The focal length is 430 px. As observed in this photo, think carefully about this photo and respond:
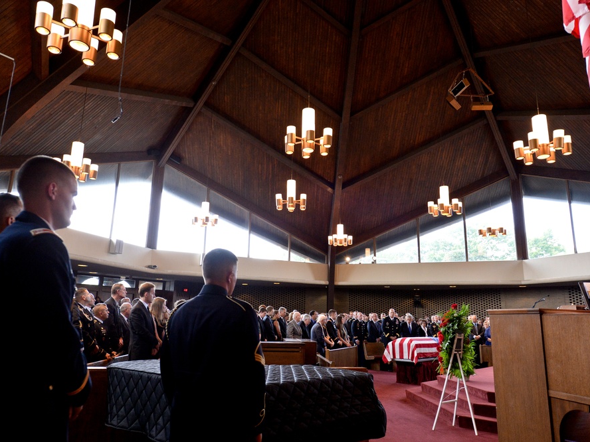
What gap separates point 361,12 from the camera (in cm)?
847

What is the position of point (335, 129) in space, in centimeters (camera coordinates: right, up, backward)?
(106, 242, -1121)

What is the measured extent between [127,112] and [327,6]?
4929 millimetres

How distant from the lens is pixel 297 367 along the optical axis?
261cm

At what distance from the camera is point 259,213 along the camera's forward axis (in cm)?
1343

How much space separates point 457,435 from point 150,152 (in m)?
10.4

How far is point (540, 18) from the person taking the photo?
7962 mm

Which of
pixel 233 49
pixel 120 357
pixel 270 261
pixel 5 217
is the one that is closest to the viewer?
pixel 5 217

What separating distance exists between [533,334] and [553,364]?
0.75ft

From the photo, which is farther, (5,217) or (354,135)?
(354,135)

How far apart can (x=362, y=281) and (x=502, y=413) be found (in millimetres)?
10924

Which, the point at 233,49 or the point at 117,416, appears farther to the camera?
the point at 233,49

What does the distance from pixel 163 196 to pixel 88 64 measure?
27.2 ft

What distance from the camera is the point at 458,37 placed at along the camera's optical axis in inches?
360

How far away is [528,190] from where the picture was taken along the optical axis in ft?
43.2

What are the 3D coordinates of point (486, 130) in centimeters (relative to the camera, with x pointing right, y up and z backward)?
(532, 253, -1191)

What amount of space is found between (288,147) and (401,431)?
437cm

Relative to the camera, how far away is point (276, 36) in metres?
9.25

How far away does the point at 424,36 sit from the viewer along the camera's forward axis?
9.36 m

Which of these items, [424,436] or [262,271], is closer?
[424,436]

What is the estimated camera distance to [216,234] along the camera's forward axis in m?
13.1

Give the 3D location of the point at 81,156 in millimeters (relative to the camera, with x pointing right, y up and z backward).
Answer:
(-3256, 977, -6458)

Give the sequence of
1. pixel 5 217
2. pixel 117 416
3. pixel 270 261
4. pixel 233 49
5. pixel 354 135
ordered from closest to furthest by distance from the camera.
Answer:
pixel 5 217
pixel 117 416
pixel 233 49
pixel 354 135
pixel 270 261
